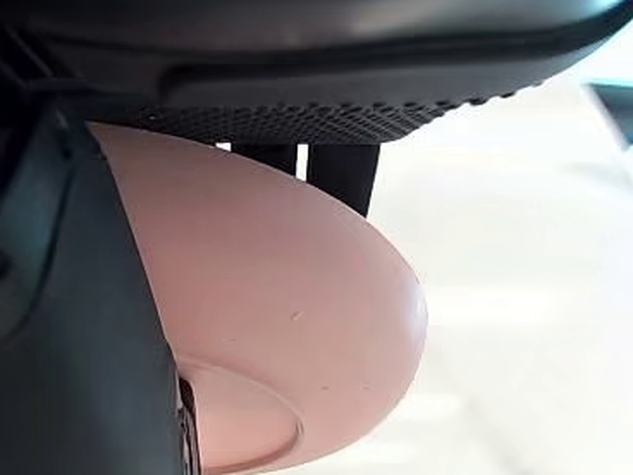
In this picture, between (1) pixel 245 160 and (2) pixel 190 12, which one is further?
(1) pixel 245 160

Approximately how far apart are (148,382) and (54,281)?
29 millimetres

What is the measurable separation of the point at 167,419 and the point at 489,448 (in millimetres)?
422

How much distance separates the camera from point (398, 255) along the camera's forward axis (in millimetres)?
116

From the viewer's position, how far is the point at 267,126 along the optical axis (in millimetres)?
76

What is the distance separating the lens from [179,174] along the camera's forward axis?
8.9 cm

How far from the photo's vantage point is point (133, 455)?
0.235ft

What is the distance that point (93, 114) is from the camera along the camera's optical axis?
65 mm

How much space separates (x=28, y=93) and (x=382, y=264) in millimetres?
76

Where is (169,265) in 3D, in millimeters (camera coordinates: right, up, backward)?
(-27, -5, -91)

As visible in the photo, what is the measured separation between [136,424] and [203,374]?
3.8 centimetres

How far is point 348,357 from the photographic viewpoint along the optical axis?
0.366 feet

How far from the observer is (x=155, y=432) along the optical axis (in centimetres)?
7.9

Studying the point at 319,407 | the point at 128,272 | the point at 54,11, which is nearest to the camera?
the point at 54,11

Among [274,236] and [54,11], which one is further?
[274,236]

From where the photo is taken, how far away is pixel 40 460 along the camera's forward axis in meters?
0.059

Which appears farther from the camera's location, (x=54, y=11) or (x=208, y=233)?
(x=208, y=233)

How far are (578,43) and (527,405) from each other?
47.2cm

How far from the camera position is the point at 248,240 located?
0.094 metres

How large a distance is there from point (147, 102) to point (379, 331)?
7.3 cm

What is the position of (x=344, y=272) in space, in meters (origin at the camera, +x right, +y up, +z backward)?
(0.005, -0.007, -0.104)

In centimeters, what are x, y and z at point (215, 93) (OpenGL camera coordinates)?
(-1.1, 1.6, -5.7)

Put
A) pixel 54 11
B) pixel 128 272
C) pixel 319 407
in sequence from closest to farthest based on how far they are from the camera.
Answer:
1. pixel 54 11
2. pixel 128 272
3. pixel 319 407
